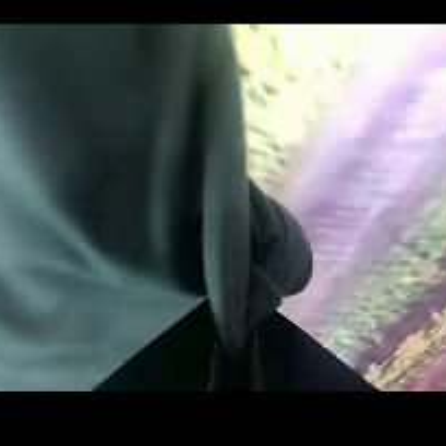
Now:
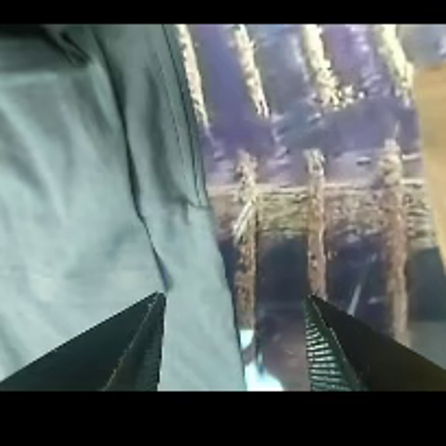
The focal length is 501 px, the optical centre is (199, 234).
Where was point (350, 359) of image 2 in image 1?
on the gripper
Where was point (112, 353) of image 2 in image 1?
on the gripper
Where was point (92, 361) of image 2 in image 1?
on the gripper
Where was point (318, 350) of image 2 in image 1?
on the gripper
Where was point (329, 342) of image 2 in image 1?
on the gripper
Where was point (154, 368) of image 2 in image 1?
on the gripper
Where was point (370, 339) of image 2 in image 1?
on the gripper
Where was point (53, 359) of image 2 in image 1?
on the gripper
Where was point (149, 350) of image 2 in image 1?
on the gripper
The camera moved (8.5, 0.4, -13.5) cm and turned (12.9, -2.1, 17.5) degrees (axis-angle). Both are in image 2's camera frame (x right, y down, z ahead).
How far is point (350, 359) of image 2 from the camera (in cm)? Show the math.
Same point in image 1: it moves with the camera, so can't triangulate
Estimated depth: about 12.3 cm
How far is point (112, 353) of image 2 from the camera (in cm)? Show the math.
Same point in image 1: it moves with the camera, so can't triangulate
Estimated depth: about 12.0 cm
